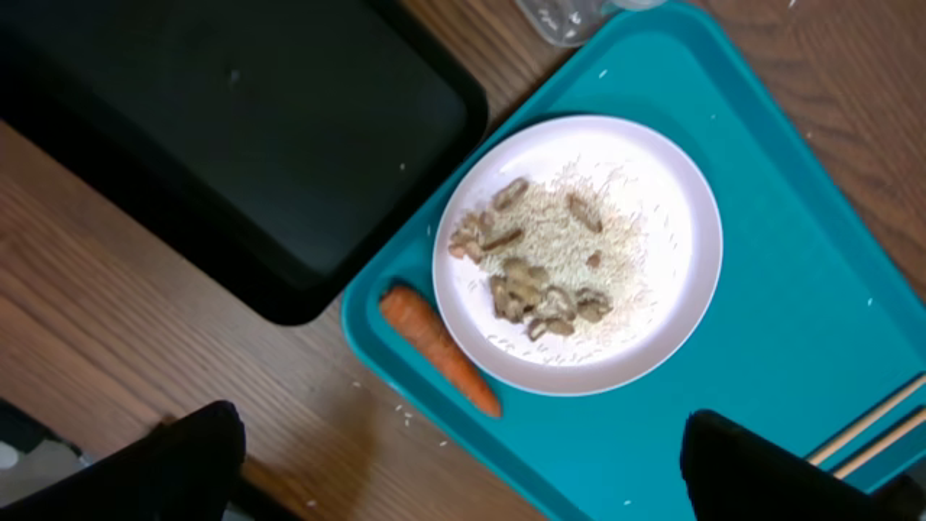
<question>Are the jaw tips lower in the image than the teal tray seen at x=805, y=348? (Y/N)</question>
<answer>Y.</answer>
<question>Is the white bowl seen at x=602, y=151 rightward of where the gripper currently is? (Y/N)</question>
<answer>Y</answer>
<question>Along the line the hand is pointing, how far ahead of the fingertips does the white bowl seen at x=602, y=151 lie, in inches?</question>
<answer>9 in in the pointing direction.</answer>
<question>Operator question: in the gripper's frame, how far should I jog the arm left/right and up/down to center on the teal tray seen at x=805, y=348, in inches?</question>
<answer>You'd move 10 in to the right and 5 in down.</answer>
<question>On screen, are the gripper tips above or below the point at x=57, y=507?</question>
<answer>The gripper tips appear above the point at x=57, y=507 in the camera image.</answer>
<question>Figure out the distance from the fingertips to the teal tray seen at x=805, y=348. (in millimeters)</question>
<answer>I estimate 359 mm.</answer>
